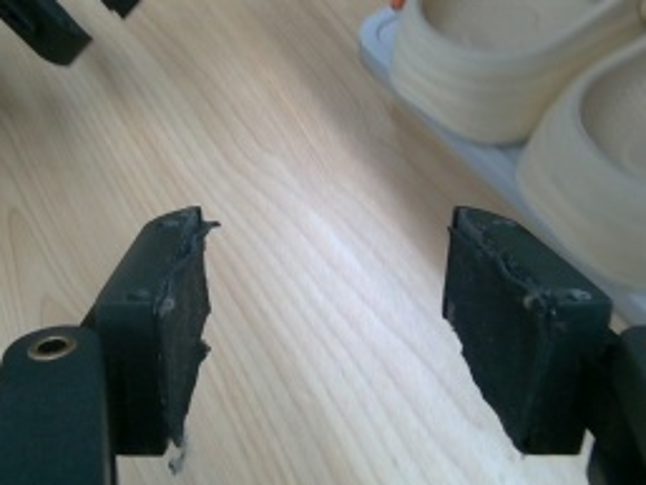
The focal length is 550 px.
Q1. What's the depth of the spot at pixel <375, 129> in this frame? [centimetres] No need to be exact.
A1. Depth: 28 centimetres.

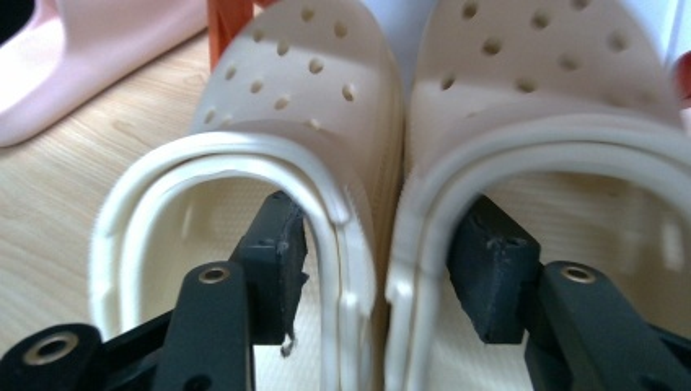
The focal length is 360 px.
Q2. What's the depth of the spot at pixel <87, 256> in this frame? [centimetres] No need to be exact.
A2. Depth: 22 centimetres.

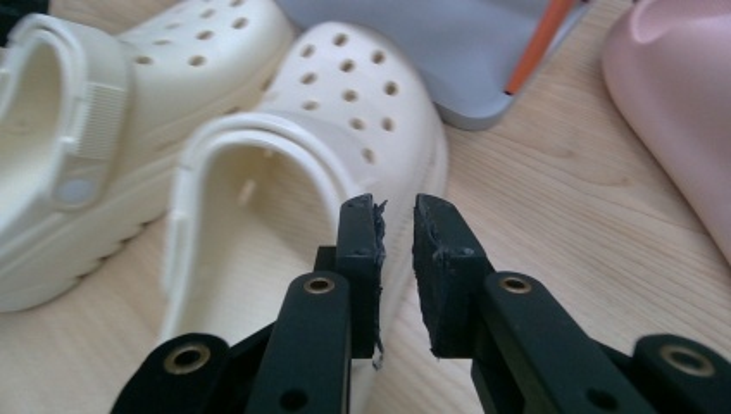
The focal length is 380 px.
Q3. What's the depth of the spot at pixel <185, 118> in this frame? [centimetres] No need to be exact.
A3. Depth: 21 centimetres.

